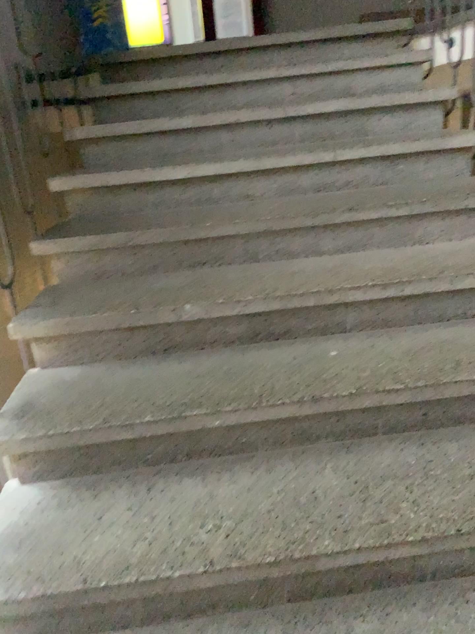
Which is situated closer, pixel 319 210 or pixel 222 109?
pixel 319 210

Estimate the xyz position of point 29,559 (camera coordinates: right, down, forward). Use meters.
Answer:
(-0.43, 0.51, 1.09)

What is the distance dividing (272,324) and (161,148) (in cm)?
104

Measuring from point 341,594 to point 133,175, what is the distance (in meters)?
1.52

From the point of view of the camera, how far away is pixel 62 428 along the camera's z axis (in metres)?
1.25

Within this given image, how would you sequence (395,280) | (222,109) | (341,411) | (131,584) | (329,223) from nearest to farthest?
1. (131,584)
2. (341,411)
3. (395,280)
4. (329,223)
5. (222,109)

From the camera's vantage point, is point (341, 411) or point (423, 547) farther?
point (341, 411)

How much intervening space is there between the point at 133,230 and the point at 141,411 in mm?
735

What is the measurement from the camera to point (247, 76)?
8.07 ft

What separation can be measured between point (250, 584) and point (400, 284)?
901 mm

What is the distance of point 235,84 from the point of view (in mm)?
2447

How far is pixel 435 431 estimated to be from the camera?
4.43 feet

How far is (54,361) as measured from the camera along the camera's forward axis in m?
1.53

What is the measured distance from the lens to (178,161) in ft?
6.88

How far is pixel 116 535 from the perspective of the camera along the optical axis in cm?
112

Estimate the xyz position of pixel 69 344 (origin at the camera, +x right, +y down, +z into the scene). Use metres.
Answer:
(-0.48, 0.10, 1.52)

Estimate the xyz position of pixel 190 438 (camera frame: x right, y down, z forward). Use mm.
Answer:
(-113, 317, 1303)

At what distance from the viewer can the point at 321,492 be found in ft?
3.85

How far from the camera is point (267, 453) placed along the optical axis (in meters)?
1.33

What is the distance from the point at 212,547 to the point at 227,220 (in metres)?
1.06

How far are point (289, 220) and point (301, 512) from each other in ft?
3.17

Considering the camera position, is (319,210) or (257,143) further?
(257,143)

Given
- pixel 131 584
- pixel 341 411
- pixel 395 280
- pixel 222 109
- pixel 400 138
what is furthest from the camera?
pixel 222 109
